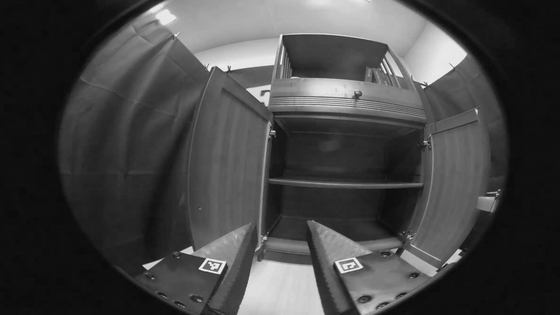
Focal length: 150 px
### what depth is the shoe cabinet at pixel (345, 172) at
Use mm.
732 millimeters

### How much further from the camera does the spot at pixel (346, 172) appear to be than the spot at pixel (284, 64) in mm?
113 millimeters

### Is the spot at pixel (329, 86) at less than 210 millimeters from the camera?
no

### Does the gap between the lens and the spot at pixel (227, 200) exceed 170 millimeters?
yes

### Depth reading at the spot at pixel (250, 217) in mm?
369 millimeters

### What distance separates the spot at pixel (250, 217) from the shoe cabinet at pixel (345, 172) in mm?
567 millimeters

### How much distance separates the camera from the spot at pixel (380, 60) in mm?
553 millimeters

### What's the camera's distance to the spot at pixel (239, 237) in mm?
106 millimeters

